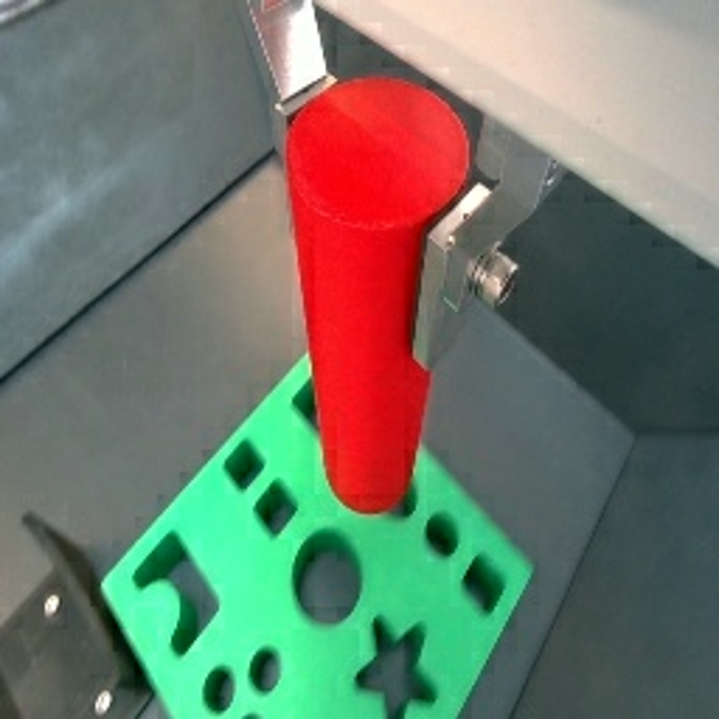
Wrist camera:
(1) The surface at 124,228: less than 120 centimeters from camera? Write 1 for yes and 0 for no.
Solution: 1
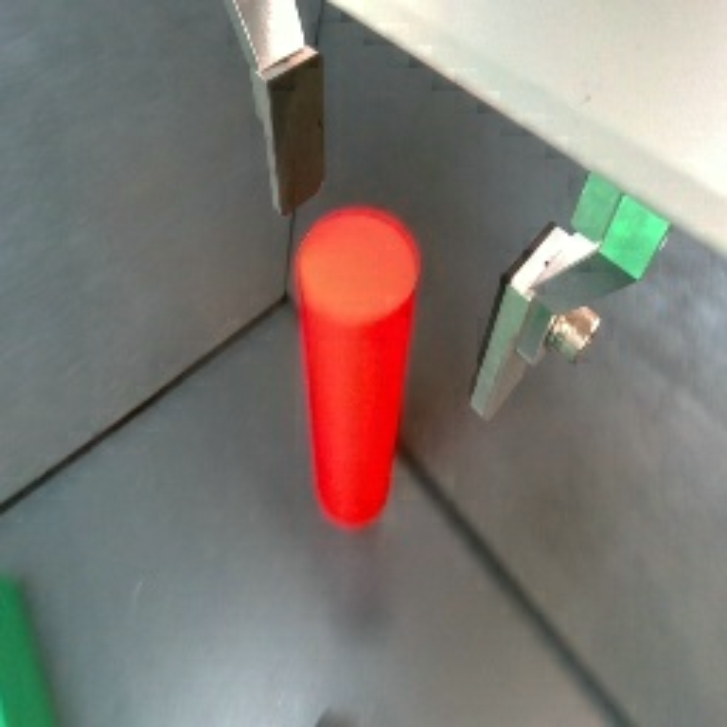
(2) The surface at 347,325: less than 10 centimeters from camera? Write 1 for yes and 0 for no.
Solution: 0
